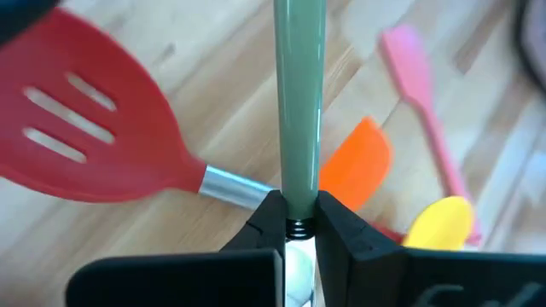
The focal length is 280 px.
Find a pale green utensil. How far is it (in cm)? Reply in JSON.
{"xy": [299, 102], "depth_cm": 8.0}
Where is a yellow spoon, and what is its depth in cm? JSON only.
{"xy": [439, 223], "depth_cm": 19.4}
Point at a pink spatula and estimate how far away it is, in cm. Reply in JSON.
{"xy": [418, 95], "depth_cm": 23.1}
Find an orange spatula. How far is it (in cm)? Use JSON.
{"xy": [363, 162], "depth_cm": 16.4}
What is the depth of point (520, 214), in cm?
29.4
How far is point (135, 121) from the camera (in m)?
0.12
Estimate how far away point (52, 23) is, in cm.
9.9
